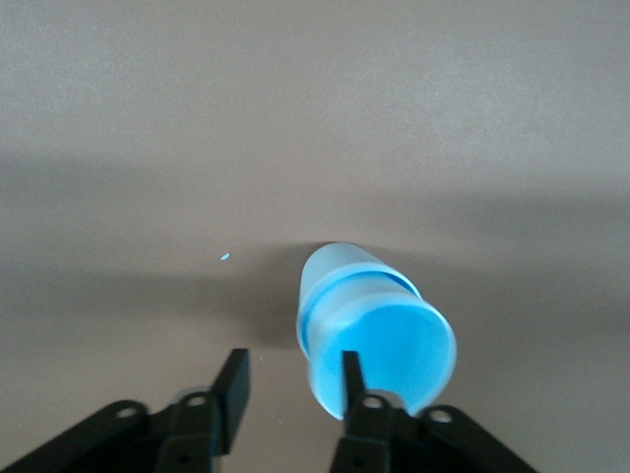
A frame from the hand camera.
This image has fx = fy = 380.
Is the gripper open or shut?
Open.
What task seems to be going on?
The gripper seems to be stacking or unstacking blue cups.
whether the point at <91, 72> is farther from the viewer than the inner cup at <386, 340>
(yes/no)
yes
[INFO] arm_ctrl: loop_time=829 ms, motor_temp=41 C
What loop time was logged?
829 ms
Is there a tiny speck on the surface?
Yes, a small blue one.
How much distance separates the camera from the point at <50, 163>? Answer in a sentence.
The distance from the camera to the point at <50, 163> is 25.6 centimeters.
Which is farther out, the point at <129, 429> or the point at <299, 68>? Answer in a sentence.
In terms of distance to the camera, between the point at <129, 429> and the point at <299, 68> the larger belongs to the point at <299, 68>.
